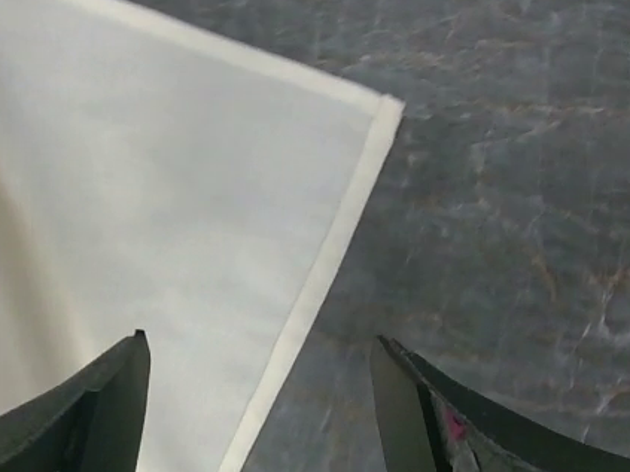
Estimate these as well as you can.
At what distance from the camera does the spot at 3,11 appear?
~260 millimeters.
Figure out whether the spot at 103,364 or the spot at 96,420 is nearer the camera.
The spot at 96,420.
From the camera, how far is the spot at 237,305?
~253 millimeters.
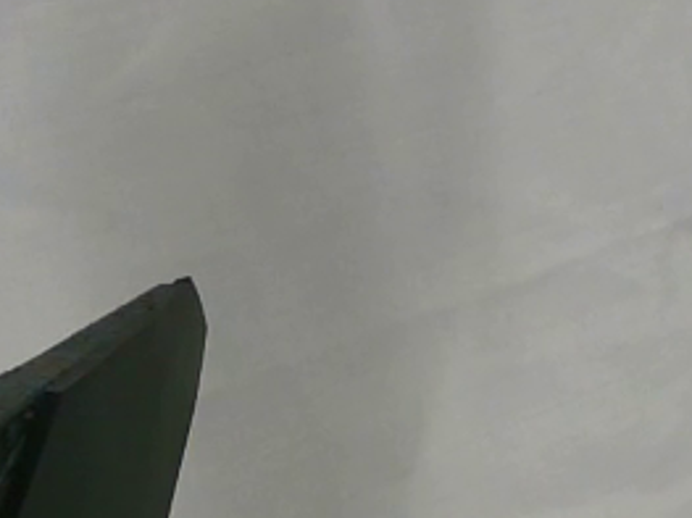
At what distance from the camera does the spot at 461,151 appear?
~371 millimeters.
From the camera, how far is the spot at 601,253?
~385 millimeters.
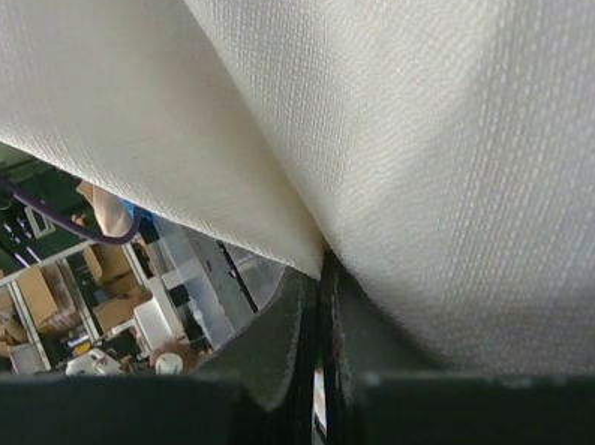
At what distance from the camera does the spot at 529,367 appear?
~81 millimeters.
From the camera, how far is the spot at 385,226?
~97 millimeters.
